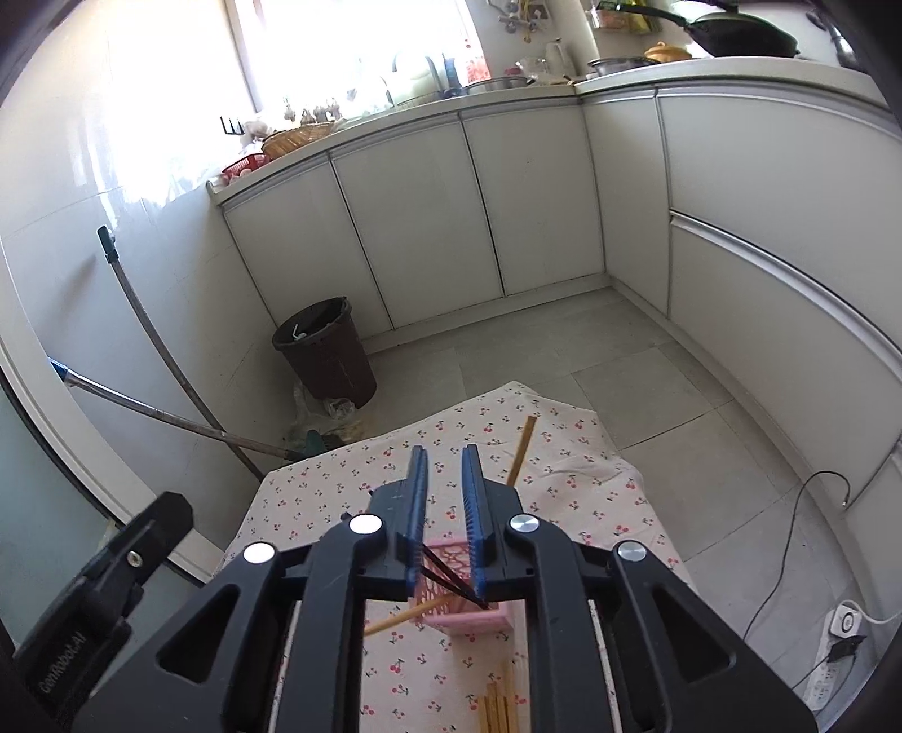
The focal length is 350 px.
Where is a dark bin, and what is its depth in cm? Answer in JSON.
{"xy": [327, 357], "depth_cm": 92.9}
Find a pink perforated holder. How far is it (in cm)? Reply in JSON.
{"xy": [455, 617], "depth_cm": 22.0}
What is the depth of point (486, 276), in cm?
115.2
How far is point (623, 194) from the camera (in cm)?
85.0
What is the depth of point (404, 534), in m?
0.08
